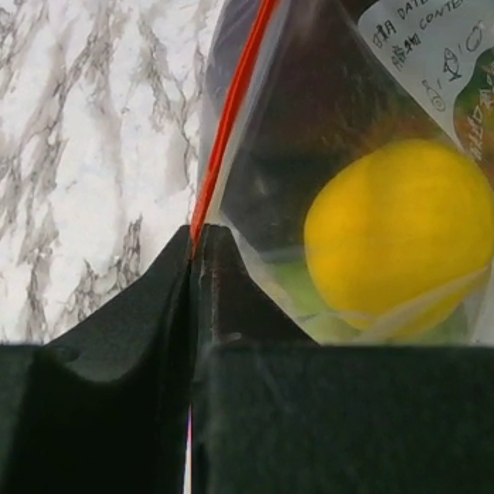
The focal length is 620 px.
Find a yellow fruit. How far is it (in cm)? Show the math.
Pixel: (401, 230)
Edge pixels: (314, 283), (493, 194)
Size in pixels = sqrt((493 - 314)^2 + (283 - 194)^2) = 200 px
Actual size ≈ 7.1 cm
Distance from the camera = focal length * actual size / size in pixels = 620 * 7.1 / 200 = 22.0 cm
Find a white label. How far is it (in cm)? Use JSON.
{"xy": [438, 20], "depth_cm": 21.9}
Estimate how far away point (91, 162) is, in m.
0.524
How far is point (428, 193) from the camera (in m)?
0.210
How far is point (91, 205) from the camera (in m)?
0.505
